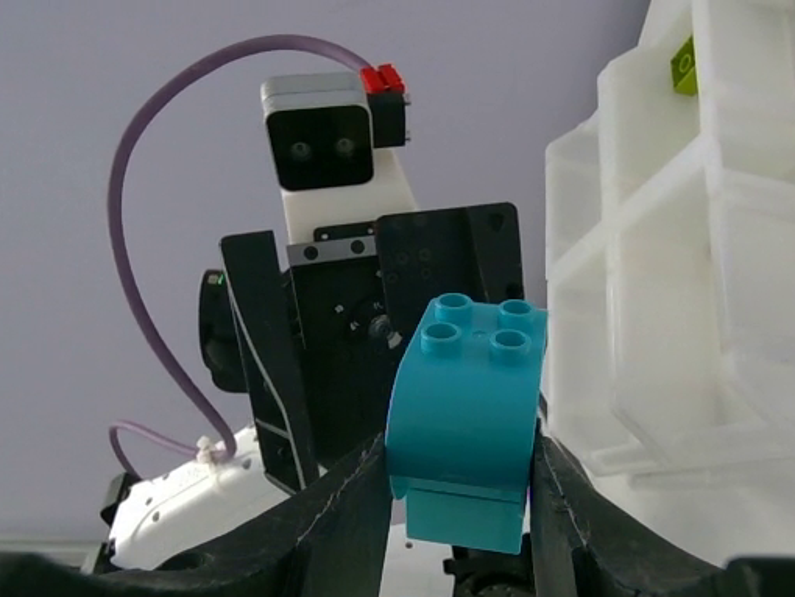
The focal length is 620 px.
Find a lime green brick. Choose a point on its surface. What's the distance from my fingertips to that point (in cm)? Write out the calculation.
Where the fingertips would meet: at (460, 447), depth ~ 14.9 cm
Lime green brick: at (683, 63), depth ~ 48.1 cm
Ahead = object depth - fingertip depth = 48.1 - 14.9 = 33.2 cm
Right of the fingertips ~ 16.4 cm
Down from the fingertips ~ -26.2 cm
Total distance = sqrt(ahead**2 + right**2 + down**2) = sqrt(33.2**2 + 16.4**2 + (-26.2)**2) = 45.4 cm
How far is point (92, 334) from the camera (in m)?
0.684
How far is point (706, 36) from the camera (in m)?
0.366
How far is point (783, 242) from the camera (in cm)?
35.6
